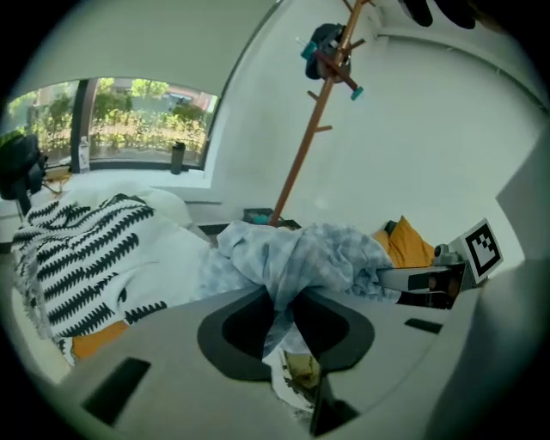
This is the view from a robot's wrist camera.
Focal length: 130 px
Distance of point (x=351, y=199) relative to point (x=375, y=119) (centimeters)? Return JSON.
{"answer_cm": 78.0}
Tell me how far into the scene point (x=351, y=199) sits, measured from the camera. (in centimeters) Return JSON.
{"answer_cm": 106.4}
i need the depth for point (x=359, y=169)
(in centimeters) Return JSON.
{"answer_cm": 98.0}
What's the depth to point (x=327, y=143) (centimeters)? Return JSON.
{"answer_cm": 107.9}
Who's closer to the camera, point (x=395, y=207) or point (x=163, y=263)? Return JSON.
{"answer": "point (x=163, y=263)"}
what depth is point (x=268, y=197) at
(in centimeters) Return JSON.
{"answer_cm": 103.2}
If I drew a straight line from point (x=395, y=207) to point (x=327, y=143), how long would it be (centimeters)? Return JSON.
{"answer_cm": 81.3}
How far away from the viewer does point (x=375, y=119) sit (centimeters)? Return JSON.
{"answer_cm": 80.9}
